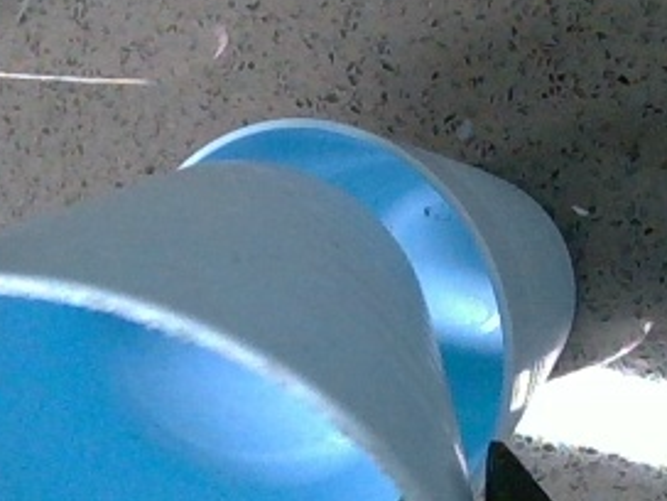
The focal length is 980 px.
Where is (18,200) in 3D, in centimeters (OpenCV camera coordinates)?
(-9.9, -1.6, 30.8)

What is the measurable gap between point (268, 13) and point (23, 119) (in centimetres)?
9.4

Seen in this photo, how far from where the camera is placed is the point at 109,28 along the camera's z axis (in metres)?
0.286

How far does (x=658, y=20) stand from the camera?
21.2 centimetres

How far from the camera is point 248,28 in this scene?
10.36 inches

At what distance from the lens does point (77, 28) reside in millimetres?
291

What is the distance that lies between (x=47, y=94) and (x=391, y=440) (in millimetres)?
248

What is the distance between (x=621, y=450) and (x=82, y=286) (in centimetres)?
18.0

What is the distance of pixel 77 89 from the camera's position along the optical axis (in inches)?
11.54

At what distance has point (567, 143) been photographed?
0.224 metres

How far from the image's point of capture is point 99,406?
6.16 inches

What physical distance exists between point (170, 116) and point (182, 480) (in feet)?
0.454

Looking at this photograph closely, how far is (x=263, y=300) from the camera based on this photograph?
0.084 meters

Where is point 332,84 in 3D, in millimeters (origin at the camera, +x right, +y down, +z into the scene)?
(0, -43, 252)

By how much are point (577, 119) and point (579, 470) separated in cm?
8.2

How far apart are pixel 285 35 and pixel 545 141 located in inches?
3.00

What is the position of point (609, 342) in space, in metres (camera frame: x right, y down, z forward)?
(0.063, 0.021, 0.223)

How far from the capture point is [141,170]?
28.4 centimetres
